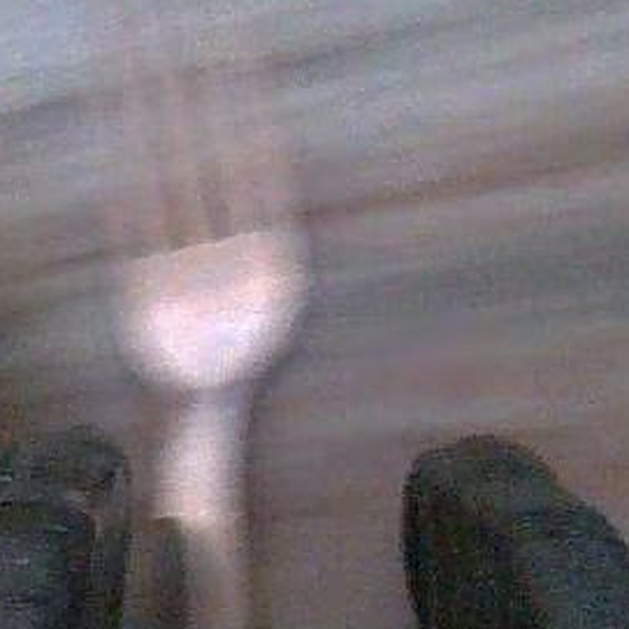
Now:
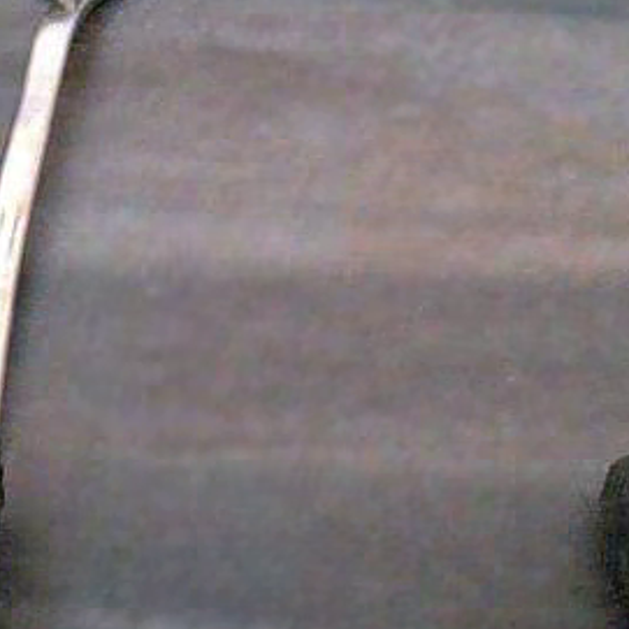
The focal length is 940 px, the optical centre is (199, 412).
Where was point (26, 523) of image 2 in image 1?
moved
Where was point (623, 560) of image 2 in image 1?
on the gripper
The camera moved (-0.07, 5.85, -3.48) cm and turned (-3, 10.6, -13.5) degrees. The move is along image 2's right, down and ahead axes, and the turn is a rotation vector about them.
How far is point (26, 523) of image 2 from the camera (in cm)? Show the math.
Same point in image 1: it moved, so can't triangulate
Depth by eye ≈ 10.3 cm
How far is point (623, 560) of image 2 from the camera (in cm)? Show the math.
Same point in image 1: it moves with the camera, so can't triangulate
Depth by eye ≈ 9.6 cm
